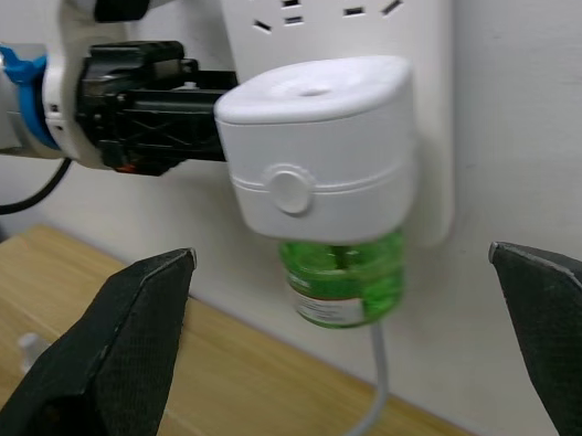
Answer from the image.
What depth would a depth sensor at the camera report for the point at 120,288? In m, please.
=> ~0.078 m
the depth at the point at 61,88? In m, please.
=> ~0.187 m
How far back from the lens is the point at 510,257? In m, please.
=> ~0.094 m
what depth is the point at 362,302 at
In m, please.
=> ~0.153 m
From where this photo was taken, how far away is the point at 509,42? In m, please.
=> ~0.161 m
